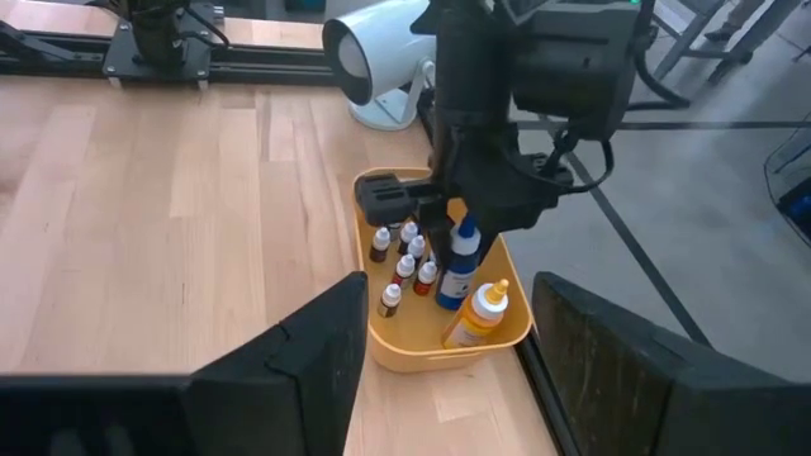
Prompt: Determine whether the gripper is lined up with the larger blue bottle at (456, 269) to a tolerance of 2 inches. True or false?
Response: False.

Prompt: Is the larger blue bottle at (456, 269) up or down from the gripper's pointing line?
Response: Move the gripper down.

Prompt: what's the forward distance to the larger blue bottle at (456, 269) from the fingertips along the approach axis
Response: 9.7 inches from the fingertips.

